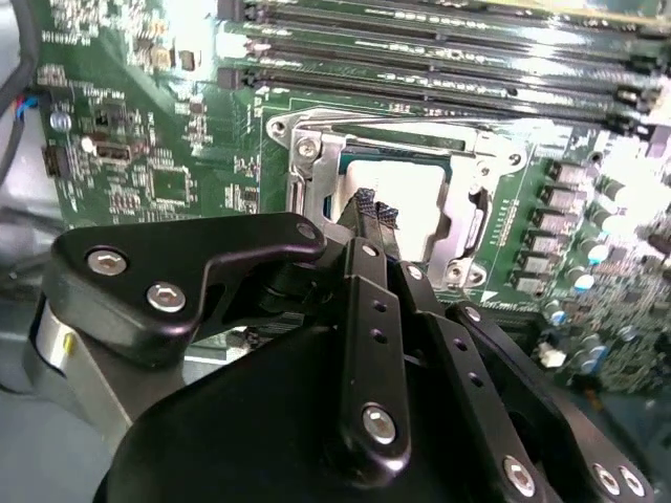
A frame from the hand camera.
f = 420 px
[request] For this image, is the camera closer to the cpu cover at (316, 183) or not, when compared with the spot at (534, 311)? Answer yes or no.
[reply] yes
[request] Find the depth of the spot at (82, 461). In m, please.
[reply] 0.163 meters
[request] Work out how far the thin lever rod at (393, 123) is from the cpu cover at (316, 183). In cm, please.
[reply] 3.8 centimeters
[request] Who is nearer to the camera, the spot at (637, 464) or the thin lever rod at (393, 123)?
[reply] the thin lever rod at (393, 123)
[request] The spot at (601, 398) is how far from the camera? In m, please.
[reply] 0.218 meters
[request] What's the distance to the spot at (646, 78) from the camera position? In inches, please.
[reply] 5.6 inches
